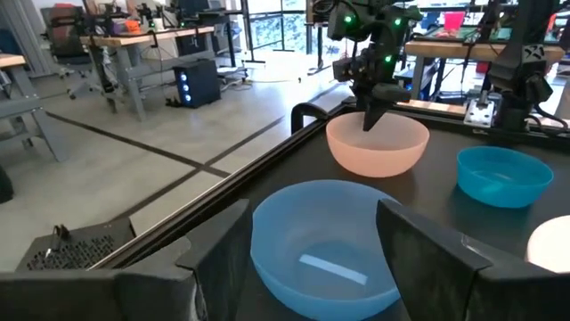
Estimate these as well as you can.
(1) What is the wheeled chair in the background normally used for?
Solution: Sitting at a desk
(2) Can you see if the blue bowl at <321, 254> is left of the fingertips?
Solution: No.
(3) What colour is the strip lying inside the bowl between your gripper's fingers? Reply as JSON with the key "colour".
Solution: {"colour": "white"}
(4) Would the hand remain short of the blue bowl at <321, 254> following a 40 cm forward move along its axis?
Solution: No.
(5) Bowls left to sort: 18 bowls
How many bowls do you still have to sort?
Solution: 18 bowls
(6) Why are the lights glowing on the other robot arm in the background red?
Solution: The lights glowing on that arm are green, not red.
